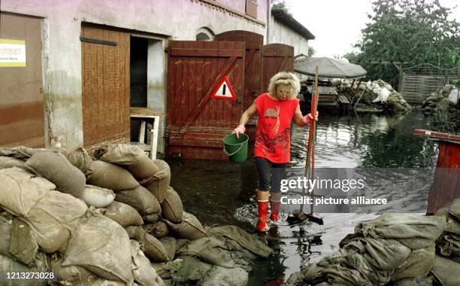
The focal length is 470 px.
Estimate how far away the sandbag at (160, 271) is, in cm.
386.1
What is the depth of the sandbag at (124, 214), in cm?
366.4
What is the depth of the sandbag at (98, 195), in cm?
354.1
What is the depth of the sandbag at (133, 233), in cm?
373.8
